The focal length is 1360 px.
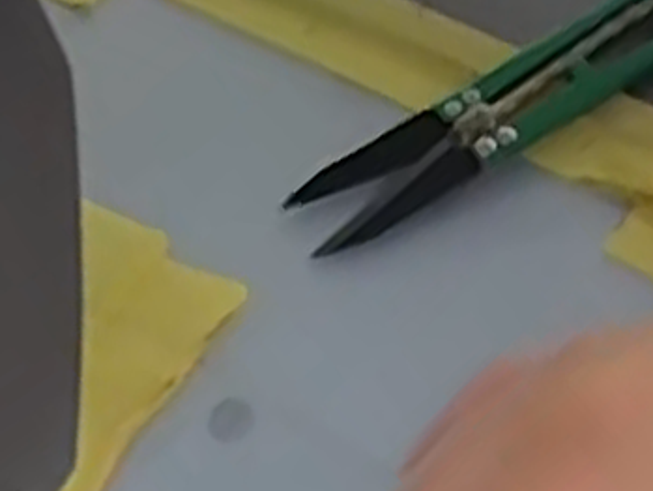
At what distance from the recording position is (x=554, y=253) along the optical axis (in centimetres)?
27.8

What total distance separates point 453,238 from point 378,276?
1.7 cm

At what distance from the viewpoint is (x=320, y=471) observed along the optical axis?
0.27 meters

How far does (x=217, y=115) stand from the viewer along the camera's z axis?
30.8cm

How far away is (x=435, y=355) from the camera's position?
0.27 meters

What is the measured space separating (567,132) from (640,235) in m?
0.03

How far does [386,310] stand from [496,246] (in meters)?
0.03

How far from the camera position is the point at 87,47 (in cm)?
32.3

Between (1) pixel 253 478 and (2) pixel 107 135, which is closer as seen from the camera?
(1) pixel 253 478

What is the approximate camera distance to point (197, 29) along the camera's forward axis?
0.32 metres

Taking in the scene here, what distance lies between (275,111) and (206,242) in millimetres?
35

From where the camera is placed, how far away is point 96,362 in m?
0.28

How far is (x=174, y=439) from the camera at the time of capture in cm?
27.2

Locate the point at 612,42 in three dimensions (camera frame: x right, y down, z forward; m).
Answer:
(0.063, -0.045, 0.297)

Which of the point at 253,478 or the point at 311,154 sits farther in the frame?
the point at 311,154

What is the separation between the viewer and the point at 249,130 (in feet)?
1.00

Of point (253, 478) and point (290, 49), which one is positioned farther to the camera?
point (290, 49)

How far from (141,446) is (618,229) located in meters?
0.11

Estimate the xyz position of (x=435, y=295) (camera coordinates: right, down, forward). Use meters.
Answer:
(0.022, 0.010, 0.279)

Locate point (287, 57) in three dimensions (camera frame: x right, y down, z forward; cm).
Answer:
(-0.9, -4.3, 31.4)
